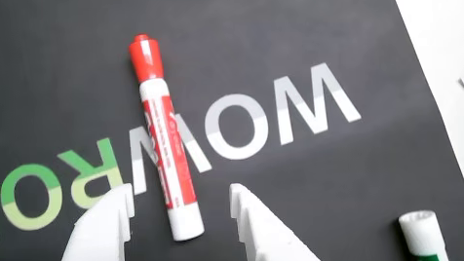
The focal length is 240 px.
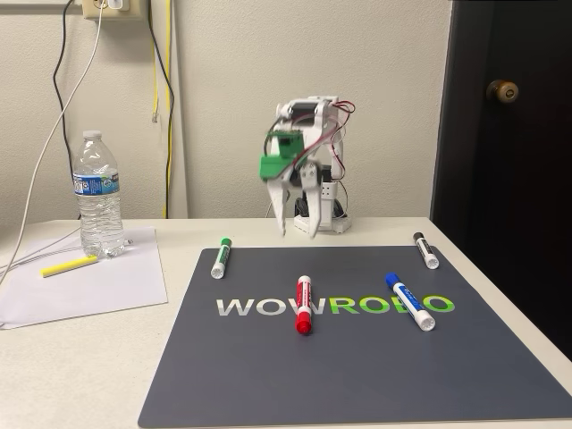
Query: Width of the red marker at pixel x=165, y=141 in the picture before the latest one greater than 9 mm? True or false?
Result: True.
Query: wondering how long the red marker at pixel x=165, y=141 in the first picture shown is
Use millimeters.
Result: Approximately 146 mm.
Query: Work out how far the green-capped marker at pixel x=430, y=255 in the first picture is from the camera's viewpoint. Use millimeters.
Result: Approximately 151 mm.
